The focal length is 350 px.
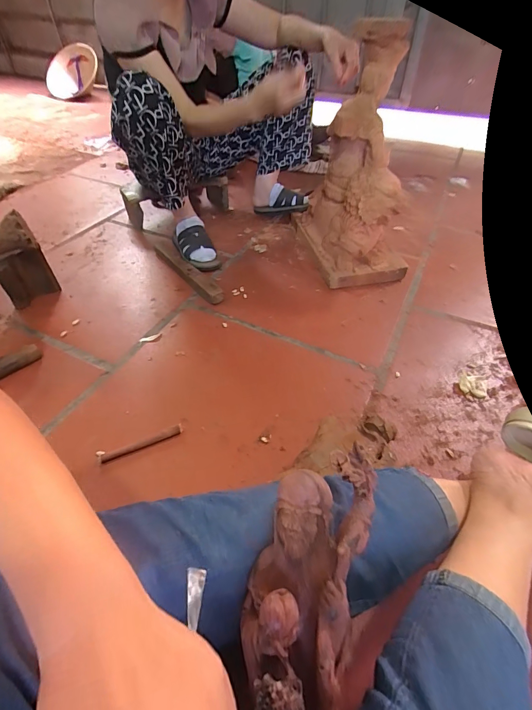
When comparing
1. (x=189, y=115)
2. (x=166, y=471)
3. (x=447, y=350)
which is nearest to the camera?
(x=166, y=471)

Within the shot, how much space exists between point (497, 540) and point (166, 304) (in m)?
0.796

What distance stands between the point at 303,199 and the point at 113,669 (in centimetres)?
120.8

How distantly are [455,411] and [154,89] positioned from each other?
879mm

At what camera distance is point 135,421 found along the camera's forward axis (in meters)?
0.653

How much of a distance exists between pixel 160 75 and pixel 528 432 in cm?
103.7

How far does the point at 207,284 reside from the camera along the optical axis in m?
0.888

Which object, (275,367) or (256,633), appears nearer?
(256,633)

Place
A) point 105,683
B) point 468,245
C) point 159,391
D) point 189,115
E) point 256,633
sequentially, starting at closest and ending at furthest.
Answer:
point 105,683
point 256,633
point 159,391
point 189,115
point 468,245

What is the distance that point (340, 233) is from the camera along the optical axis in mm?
910

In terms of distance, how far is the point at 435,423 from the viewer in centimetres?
65.1

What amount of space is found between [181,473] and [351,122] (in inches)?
32.38

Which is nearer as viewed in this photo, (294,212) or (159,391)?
(159,391)

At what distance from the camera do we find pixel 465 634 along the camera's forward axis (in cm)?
28.8

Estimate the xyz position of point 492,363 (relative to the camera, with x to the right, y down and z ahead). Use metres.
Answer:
(0.490, 0.018, 0.753)

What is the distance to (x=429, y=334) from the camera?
82.8cm

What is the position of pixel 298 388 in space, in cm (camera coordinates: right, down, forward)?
(6.5, 6.8, 69.9)

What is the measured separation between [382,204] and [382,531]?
0.702 metres

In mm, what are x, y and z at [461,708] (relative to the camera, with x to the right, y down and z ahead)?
(140, 252, 249)

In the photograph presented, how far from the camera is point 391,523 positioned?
0.390m

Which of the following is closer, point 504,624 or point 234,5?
point 504,624

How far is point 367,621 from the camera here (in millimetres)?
456

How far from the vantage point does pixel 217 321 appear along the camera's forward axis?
86.1 centimetres
